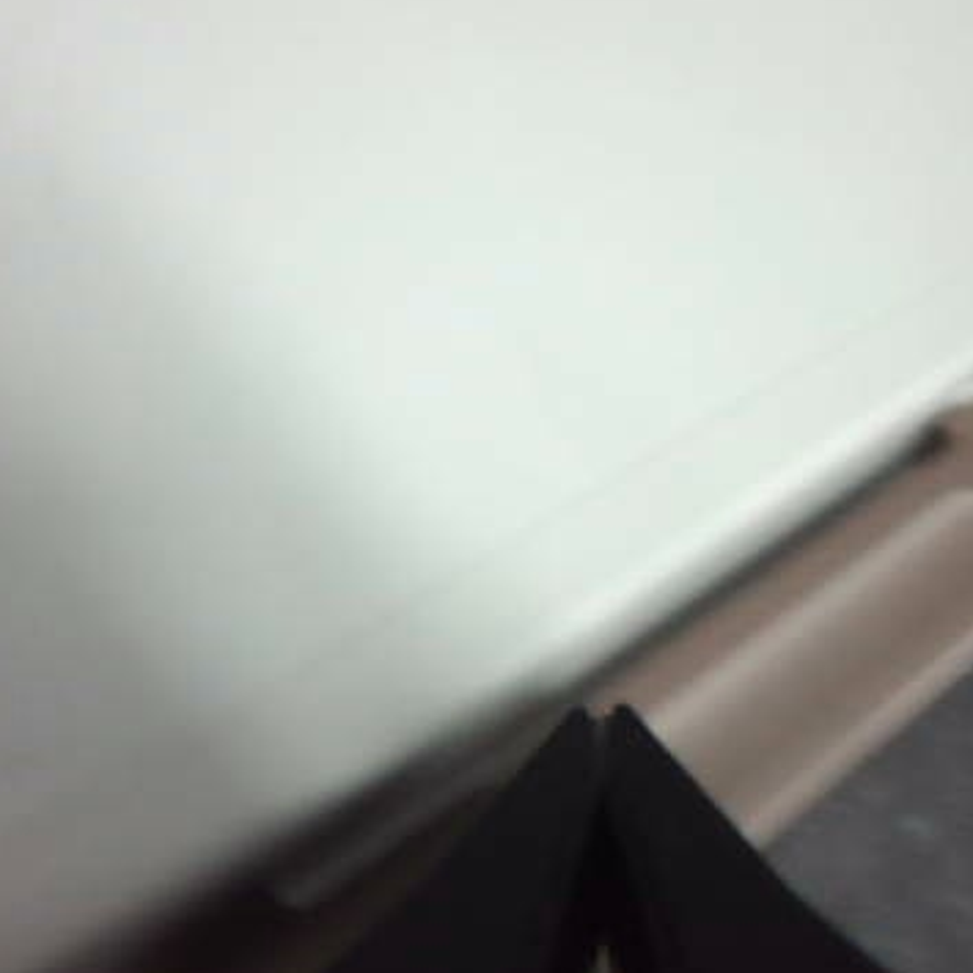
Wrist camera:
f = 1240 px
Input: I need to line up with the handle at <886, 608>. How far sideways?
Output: 3.5 centimetres right
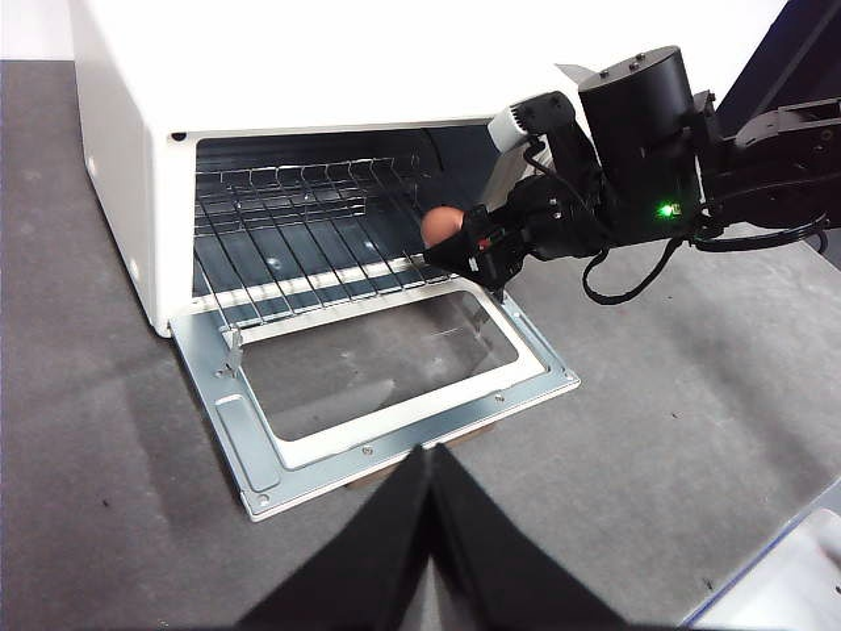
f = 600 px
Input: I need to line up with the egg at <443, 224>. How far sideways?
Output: 1.0 centimetres right
